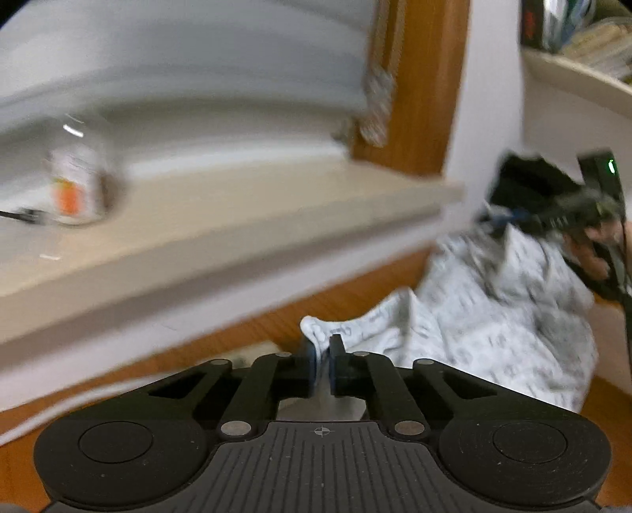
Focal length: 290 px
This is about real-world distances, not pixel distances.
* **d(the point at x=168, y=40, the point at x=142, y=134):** 8.5 cm
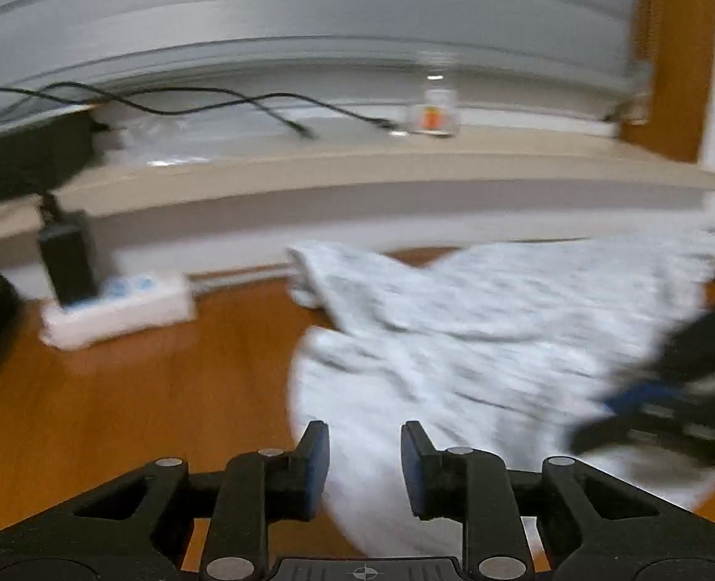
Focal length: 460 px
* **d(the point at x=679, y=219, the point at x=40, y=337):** 80.7 cm
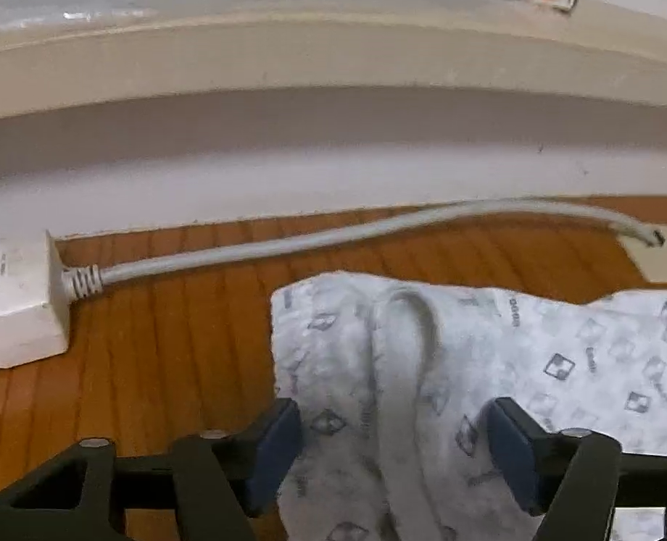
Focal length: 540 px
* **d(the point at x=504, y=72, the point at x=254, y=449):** 18.6 cm
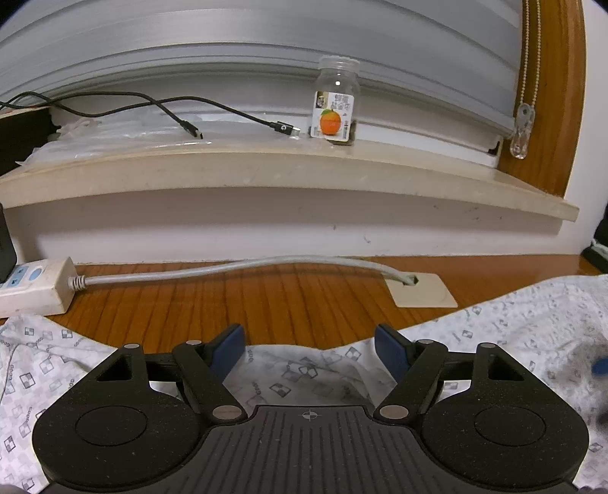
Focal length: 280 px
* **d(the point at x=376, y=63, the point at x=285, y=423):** 34.2 cm
